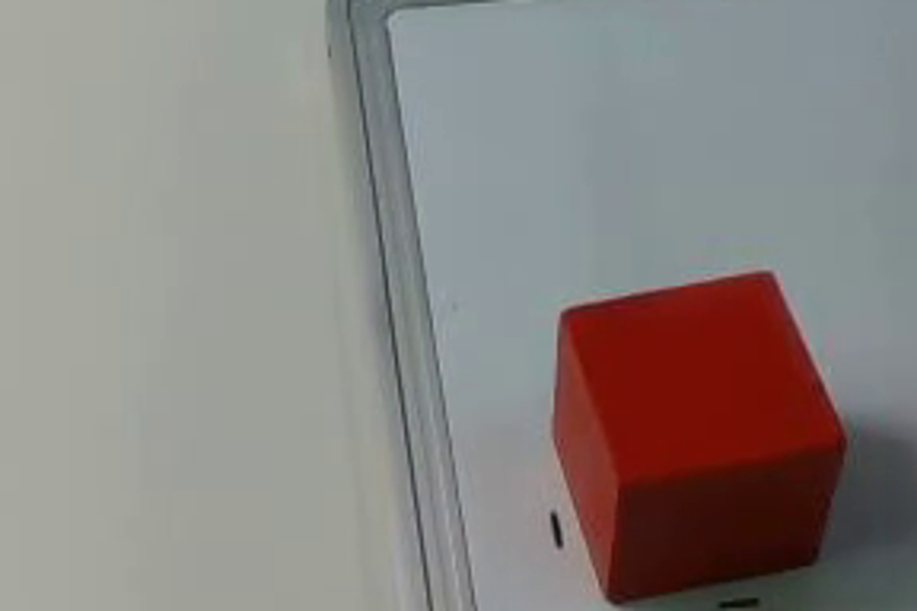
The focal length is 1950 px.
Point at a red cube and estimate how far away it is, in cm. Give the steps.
Position in the image: (698, 431)
Endpoints: (672, 292), (727, 579)
Apparent span = sqrt((727 - 672)**2 + (579 - 292)**2) = 292 px
True span ~ 6.5 cm
Depth = focal length * true span / apparent span = 1950 * 6.5 / 292 = 43.4 cm
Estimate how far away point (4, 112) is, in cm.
55.2
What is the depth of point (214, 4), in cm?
58.4
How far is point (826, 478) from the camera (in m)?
0.41
